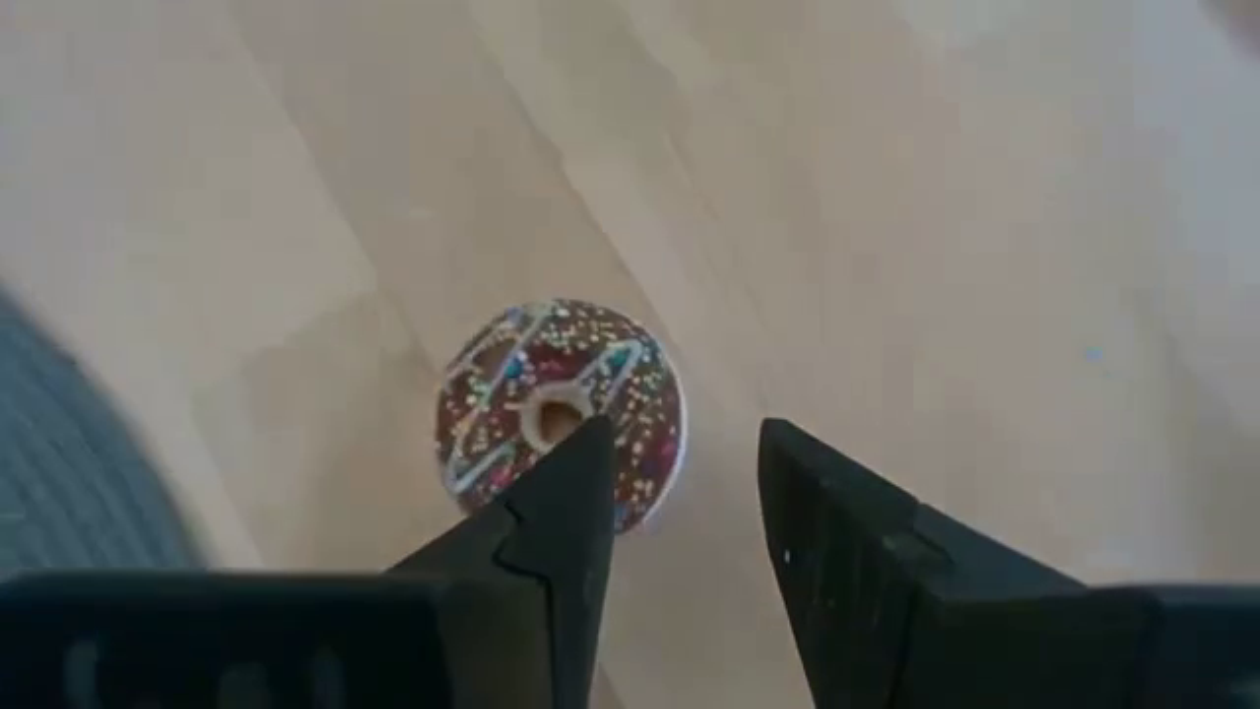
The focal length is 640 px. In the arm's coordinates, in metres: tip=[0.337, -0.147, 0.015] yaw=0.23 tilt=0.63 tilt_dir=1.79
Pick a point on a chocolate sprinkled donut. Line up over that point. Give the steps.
Chocolate sprinkled donut: pixel (566, 400)
Spot straight below the gripper: (684, 472)
Gap right in the picture ≈ -0.023 m
Gap up in the picture ≈ 0.013 m
Picture right, in the arm's axes = (cos(yaw), sin(yaw)) = (cos(0.23), sin(0.23)) = (0.974, 0.228)
Picture up, in the arm's axes = (-sin(yaw), cos(yaw)) = (-0.228, 0.974)
Move = gap right × picture right + gap up × picture up = -0.023 × (0.974, 0.228) + 0.013 × (-0.228, 0.974) = (-0.025, 0.007) m
Goal = tip + move = (0.337, -0.147) + (-0.025, 0.007) = (0.312, -0.140) m
Length of the move = √((-0.025)² + 0.007²) = 0.026 m
Lined up to begin with (within 0.02 m)? 0.026 ≥ 0.02, so no
